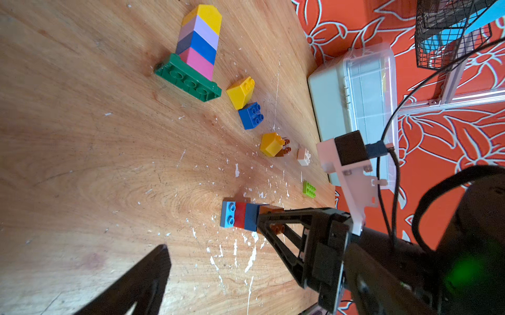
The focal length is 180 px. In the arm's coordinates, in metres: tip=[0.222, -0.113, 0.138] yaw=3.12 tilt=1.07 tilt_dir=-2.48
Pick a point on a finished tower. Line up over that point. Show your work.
Finished tower: pixel (199, 46)
Where the gripper would land: (148, 219)
Gap right in the picture ≈ 0.027 m
Gap up in the picture ≈ 0.169 m
Picture right, in the arm's axes = (cos(yaw), sin(yaw)) = (cos(3.12), sin(3.12)) = (-1.000, 0.022)
Picture up, in the arm's axes = (-sin(yaw), cos(yaw)) = (-0.022, -1.000)
Move = gap right * picture right + gap up * picture up = 0.027 * (-1.000, 0.022) + 0.169 * (-0.022, -1.000) = (-0.031, -0.168) m
Target = tip + move = (0.222, -0.113) + (-0.031, -0.168) = (0.191, -0.281) m
Length of the move = sqrt((-0.031)^2 + (-0.168)^2) = 0.171 m
Lined up to begin with (within 0.02 m)? 0.171 >= 0.02, so no
